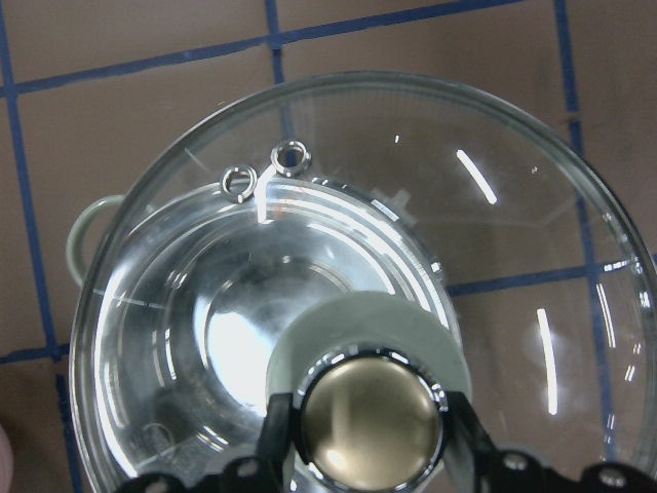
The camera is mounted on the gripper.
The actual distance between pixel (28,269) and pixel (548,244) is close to 18.1 inches.
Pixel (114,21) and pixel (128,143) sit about 4.2 inches from each other.
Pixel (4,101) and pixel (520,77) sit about 17.9 inches from each other.
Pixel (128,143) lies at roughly 16.5 inches from the camera.
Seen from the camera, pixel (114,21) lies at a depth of 16.3 inches.
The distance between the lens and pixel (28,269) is 16.8 inches.
